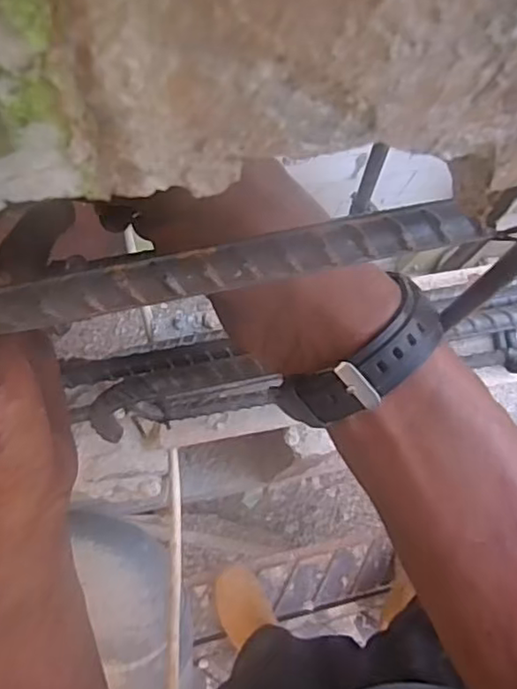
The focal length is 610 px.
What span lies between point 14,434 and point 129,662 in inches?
17.51

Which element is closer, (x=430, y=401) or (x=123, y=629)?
(x=430, y=401)

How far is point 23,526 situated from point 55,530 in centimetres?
2.5

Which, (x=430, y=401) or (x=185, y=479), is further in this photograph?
(x=185, y=479)

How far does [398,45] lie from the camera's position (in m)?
0.18

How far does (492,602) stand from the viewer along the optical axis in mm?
230

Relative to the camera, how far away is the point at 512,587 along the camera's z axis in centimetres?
22.8

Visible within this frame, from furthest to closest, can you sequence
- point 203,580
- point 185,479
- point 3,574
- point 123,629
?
1. point 203,580
2. point 185,479
3. point 123,629
4. point 3,574

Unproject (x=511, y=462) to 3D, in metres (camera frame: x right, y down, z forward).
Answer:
(0.086, 0.039, 0.224)

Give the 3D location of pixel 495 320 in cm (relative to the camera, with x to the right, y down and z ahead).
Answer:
(11.6, -1.4, 31.1)

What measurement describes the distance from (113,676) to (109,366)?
37.6 centimetres

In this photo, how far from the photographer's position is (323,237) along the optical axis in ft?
0.50

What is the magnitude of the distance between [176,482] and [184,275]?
1.236ft

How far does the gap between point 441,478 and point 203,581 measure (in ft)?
3.96

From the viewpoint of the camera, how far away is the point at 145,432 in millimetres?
465

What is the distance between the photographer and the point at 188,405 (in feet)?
1.45

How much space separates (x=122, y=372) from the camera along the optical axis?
29.9 centimetres

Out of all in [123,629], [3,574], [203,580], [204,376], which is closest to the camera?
[3,574]

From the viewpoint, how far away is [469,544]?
0.745ft

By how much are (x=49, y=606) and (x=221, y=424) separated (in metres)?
0.25

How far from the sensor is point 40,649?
0.22 metres

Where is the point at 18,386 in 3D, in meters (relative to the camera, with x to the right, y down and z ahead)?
(-0.075, 0.012, 0.186)

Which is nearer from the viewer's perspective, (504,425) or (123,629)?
(504,425)
